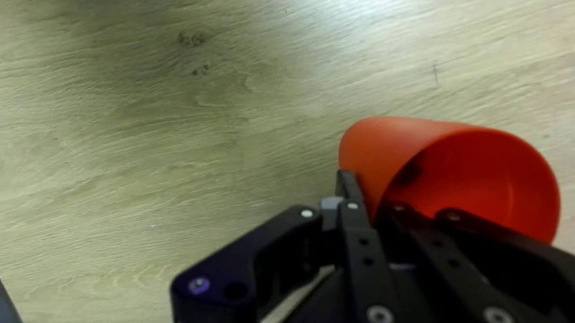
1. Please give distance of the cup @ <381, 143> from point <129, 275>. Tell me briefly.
Around 33.7 cm.
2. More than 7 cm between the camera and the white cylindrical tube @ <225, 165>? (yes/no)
I don't see a white cylindrical tube.
